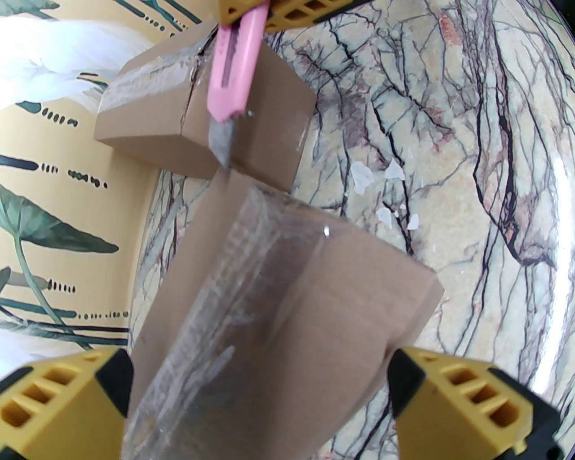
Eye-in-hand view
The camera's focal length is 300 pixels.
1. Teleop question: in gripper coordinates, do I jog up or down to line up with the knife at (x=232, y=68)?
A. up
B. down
A
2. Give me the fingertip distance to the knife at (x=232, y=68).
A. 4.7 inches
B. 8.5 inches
A
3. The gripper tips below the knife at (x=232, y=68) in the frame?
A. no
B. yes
B
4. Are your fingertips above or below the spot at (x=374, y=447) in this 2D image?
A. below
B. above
B
